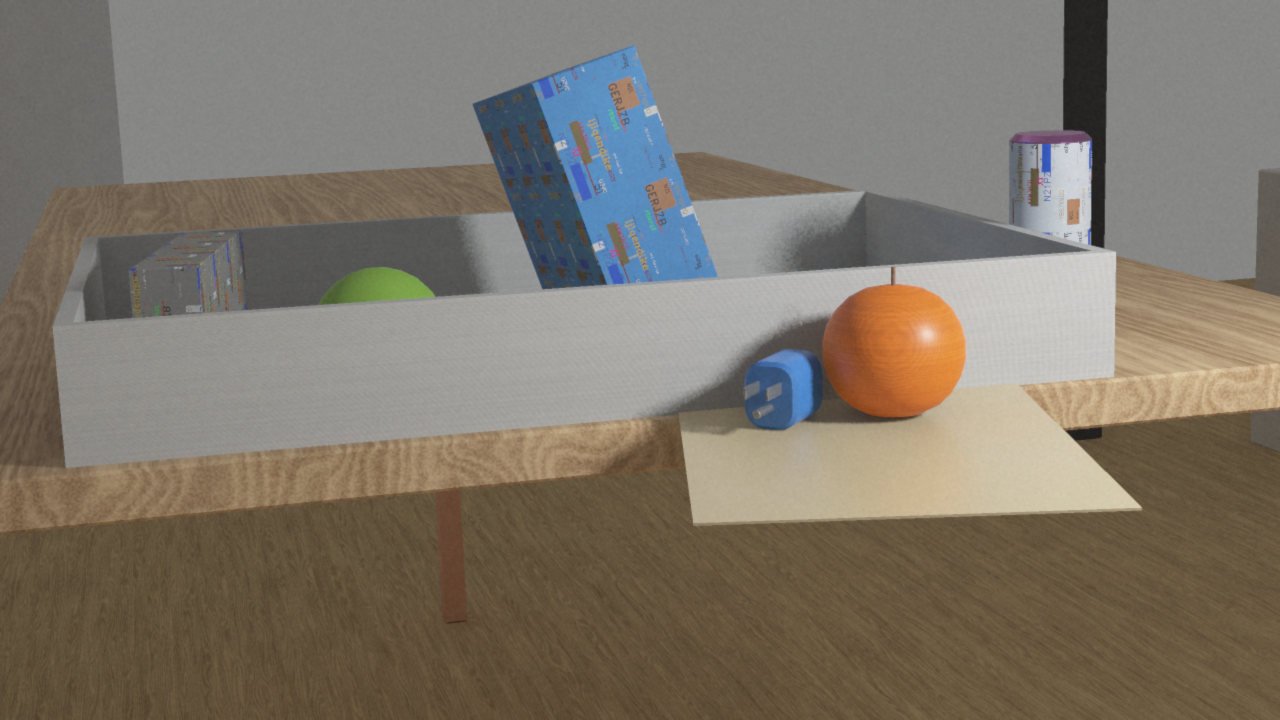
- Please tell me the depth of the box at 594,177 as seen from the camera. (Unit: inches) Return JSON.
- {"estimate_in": 42.8}
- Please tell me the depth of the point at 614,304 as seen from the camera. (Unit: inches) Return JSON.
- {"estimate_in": 41.0}
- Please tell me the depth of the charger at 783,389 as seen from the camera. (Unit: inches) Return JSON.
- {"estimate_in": 39.5}
